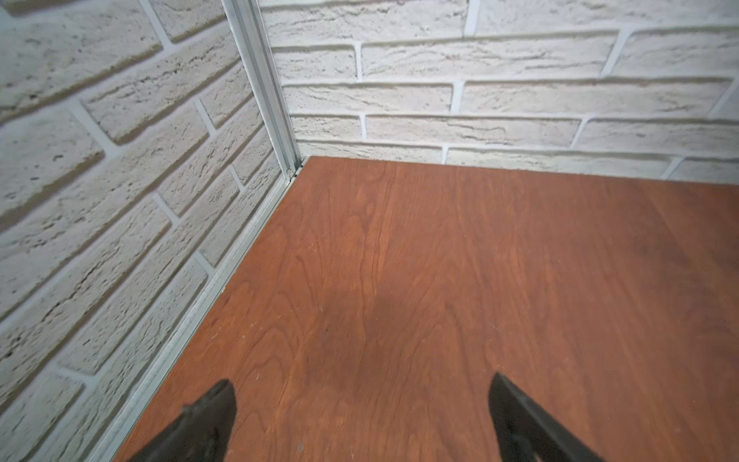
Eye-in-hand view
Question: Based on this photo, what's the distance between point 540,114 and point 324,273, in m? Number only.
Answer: 0.365

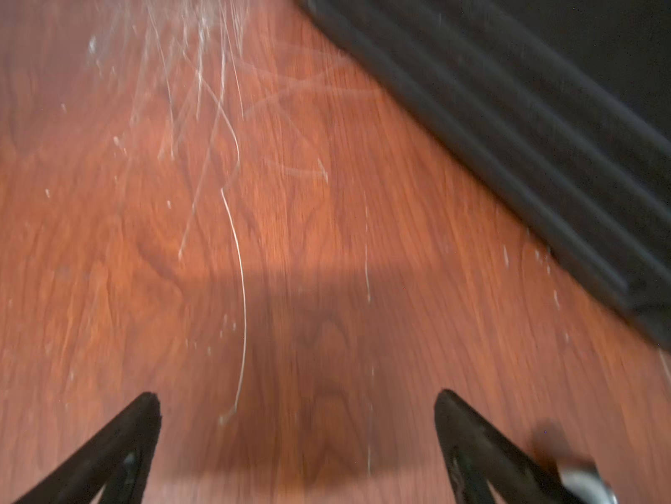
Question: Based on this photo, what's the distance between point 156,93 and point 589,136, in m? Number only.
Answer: 0.233

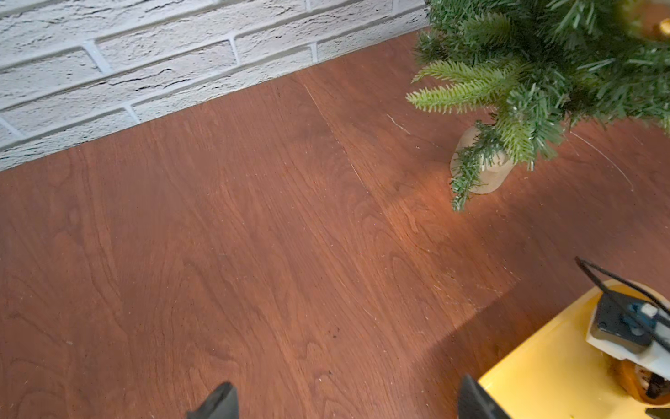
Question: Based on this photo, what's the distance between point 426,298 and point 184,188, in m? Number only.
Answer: 0.345

